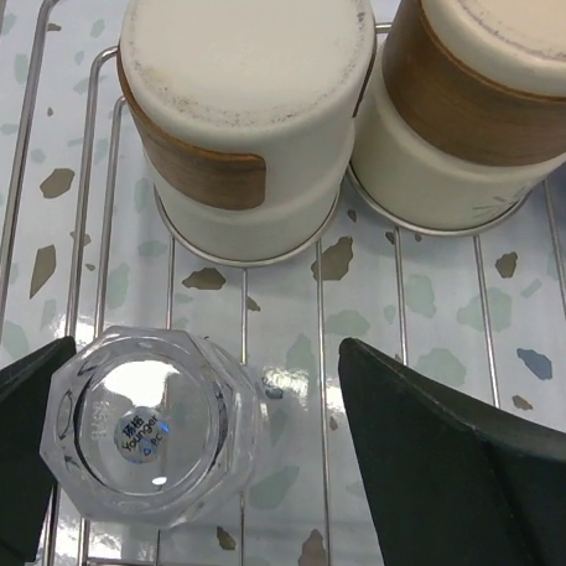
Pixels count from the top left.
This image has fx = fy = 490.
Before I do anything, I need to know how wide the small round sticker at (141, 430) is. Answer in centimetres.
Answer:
Close to 1.2 cm.
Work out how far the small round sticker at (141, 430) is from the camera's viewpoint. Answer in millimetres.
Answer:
Around 115 mm.
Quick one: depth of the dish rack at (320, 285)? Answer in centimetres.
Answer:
It's roughly 21.6 cm from the lens.
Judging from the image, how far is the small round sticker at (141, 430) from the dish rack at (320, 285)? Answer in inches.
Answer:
~4.9 in
